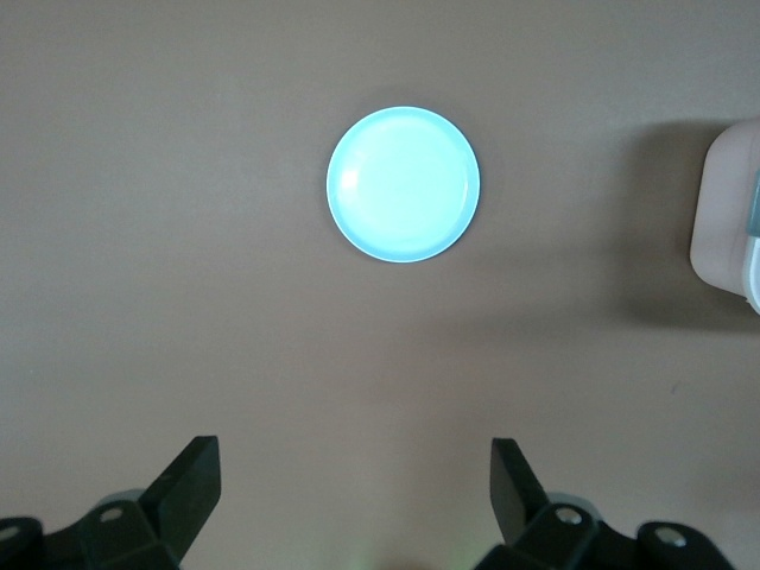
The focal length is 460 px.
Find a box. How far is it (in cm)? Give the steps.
Location: (724, 219)
Edge pixels: (724, 131), (724, 290)
Size in pixels = 290 - 131 = 159 px
Real size ~ 18.0 cm
Distance from the camera = focal length * real size / size in pixels = 460 * 18.0 / 159 = 52.1 cm
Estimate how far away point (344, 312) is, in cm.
60.9
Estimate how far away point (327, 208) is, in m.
0.587
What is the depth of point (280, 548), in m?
0.676
